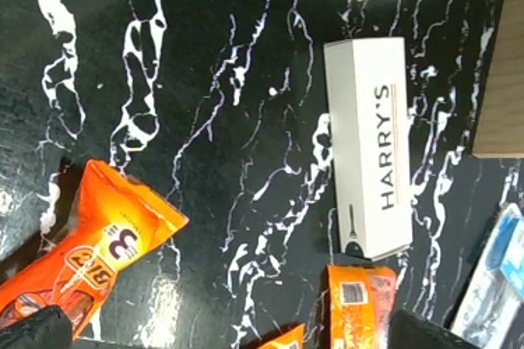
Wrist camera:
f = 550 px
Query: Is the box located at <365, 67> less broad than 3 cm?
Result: nope
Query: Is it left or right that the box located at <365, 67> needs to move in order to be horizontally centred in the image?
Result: left
